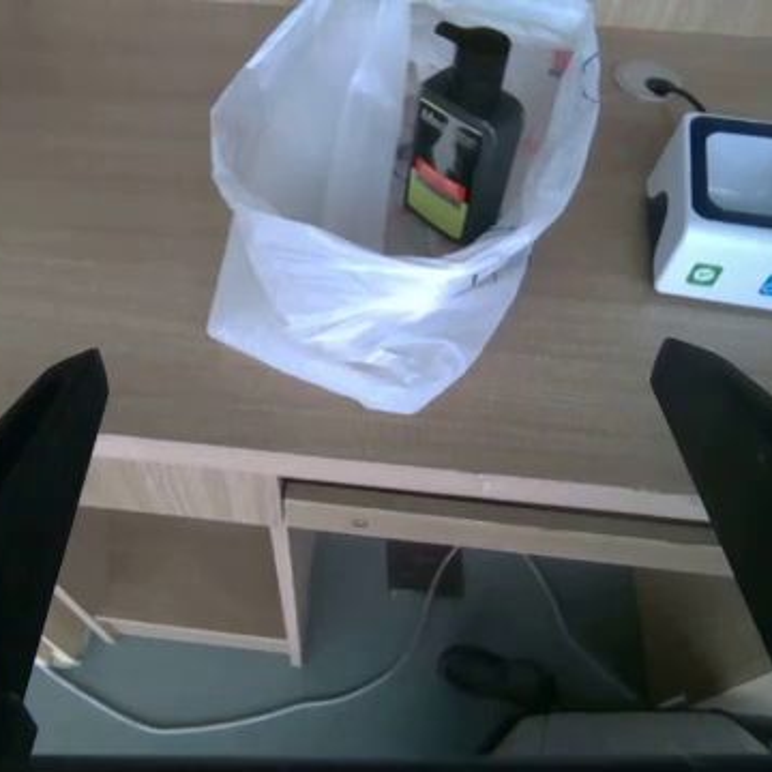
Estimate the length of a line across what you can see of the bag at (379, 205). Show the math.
True size ≈ 18.0 cm
Edges: (227, 204), (564, 207)
Size in pixels = √((564 - 227)² + (207 - 204)²) = 337 px
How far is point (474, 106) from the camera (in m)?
0.401
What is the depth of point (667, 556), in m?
0.472
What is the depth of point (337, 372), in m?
0.364
